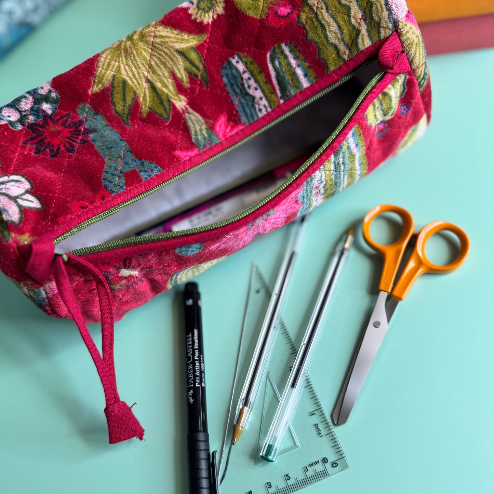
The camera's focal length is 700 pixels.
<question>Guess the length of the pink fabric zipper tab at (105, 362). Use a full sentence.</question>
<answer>Tip to tip, the pink fabric zipper tab at (105, 362) measures about 0.11 m.</answer>
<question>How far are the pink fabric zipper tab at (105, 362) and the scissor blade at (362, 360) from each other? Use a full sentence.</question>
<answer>The Euclidean distance from the pink fabric zipper tab at (105, 362) to the scissor blade at (362, 360) measures 0.13 m.</answer>
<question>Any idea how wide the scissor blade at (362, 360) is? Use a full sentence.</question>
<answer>The scissor blade at (362, 360) has a width of 0.01 m.</answer>
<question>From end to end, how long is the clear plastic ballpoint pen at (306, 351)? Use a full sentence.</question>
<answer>From one end to the other, the clear plastic ballpoint pen at (306, 351) is roughly 0.13 m.</answer>
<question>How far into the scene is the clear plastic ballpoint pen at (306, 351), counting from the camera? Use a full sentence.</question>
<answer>Seen from the camera, the clear plastic ballpoint pen at (306, 351) lies at a depth of 0.37 m.</answer>
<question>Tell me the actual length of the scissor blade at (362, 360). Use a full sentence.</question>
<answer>The true length of the scissor blade at (362, 360), not its pixel size, is 0.07 m.</answer>
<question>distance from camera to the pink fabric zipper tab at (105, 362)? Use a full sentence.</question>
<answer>The camera sees the pink fabric zipper tab at (105, 362) at a depth of 0.35 m.</answer>
